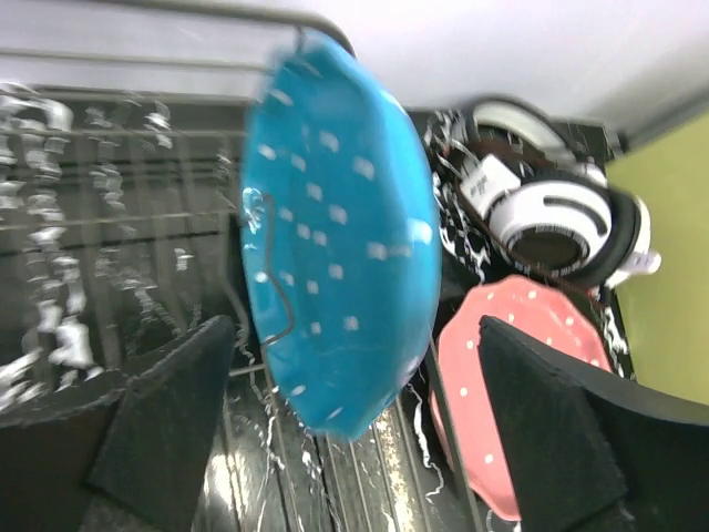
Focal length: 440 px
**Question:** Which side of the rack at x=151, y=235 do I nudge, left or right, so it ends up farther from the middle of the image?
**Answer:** right

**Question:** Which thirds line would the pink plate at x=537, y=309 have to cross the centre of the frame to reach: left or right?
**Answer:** left

